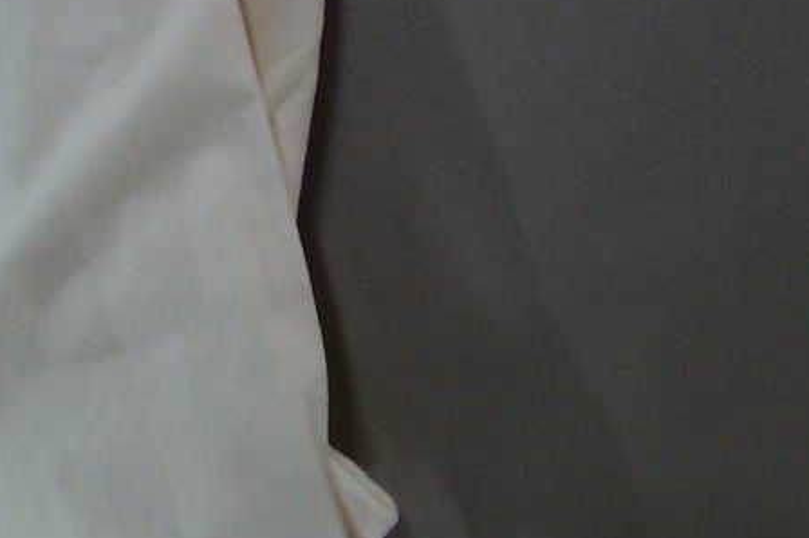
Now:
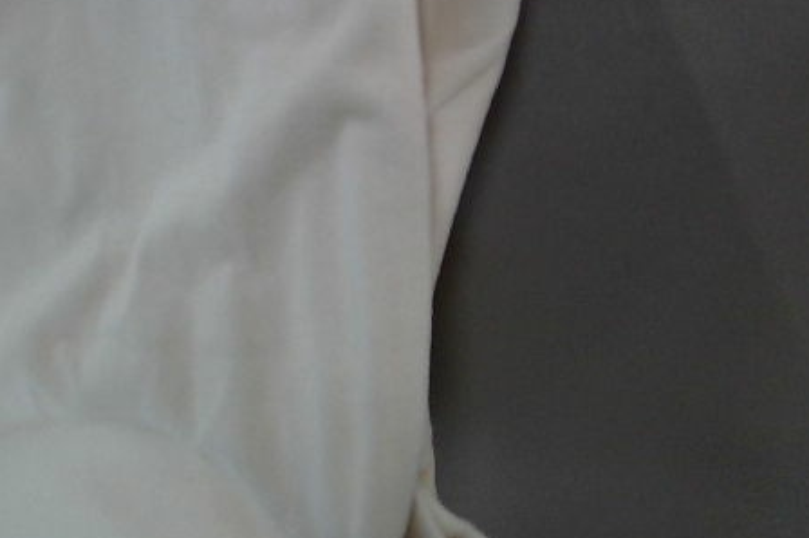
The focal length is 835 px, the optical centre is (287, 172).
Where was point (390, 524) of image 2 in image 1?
out of view
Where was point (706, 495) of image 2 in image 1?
out of view
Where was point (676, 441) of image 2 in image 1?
out of view
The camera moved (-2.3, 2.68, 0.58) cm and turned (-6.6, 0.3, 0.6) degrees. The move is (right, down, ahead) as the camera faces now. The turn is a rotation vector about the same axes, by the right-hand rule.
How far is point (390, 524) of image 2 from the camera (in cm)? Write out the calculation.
Match in image 1: out of view, so can't triangulate
Estimated depth ≈ 14.8 cm
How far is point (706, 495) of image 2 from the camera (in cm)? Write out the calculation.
Match in image 1: out of view, so can't triangulate
Estimated depth ≈ 17.7 cm
